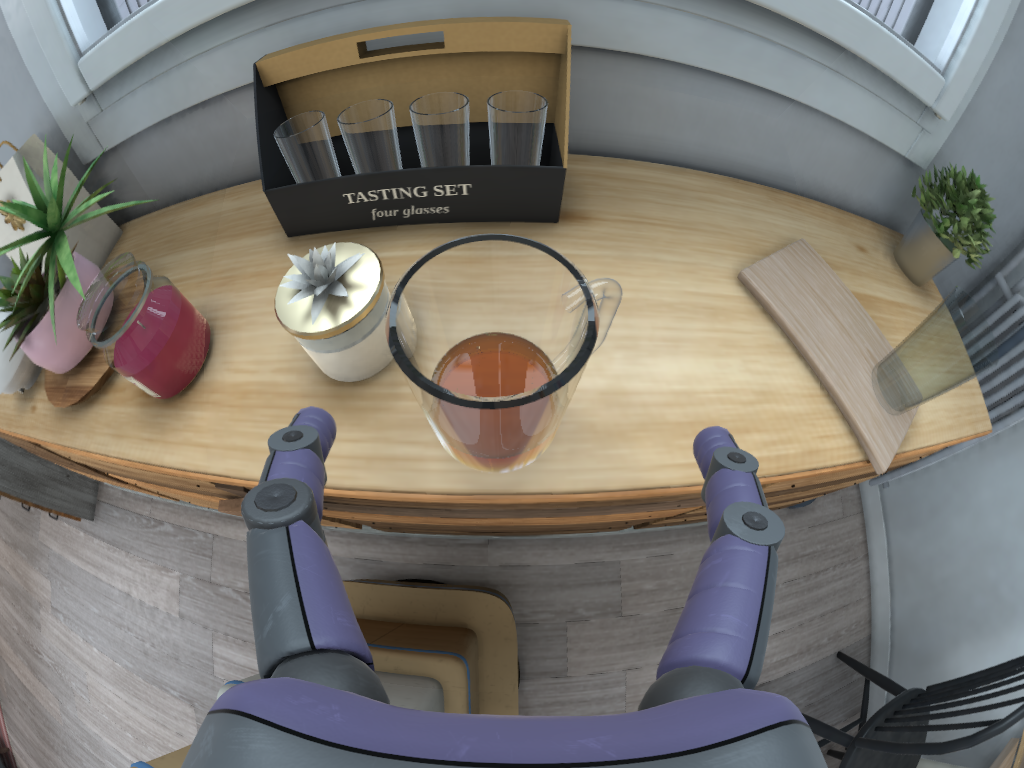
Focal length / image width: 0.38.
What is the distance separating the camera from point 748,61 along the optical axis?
0.283 m

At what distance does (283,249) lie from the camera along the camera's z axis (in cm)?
36.2

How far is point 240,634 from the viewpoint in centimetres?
83.3

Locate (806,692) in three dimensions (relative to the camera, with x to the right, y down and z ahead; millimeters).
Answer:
(988, 1035, 753)

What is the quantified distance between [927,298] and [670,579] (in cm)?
94.6

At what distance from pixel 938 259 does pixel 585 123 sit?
59.4 centimetres

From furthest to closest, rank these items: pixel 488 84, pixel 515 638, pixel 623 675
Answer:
pixel 623 675
pixel 515 638
pixel 488 84

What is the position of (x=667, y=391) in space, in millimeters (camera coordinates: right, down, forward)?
(125, 6, 299)

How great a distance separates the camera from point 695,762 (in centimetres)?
2.3

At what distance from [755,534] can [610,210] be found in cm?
39.0

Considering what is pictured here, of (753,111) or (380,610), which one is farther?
(380,610)

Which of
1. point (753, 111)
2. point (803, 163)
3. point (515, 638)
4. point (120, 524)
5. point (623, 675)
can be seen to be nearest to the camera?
point (753, 111)

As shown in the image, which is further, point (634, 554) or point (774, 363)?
point (634, 554)

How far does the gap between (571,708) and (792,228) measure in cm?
118.4

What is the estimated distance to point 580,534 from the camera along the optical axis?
927mm

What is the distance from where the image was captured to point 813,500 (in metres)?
1.017

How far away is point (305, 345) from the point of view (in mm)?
248

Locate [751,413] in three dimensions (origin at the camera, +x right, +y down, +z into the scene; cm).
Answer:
(20.4, 2.5, 29.2)

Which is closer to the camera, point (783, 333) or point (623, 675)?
point (783, 333)

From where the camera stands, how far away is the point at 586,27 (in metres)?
0.282

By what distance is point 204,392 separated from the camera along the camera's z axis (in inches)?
11.36

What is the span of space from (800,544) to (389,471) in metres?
1.359

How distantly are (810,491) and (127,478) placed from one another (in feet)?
4.262
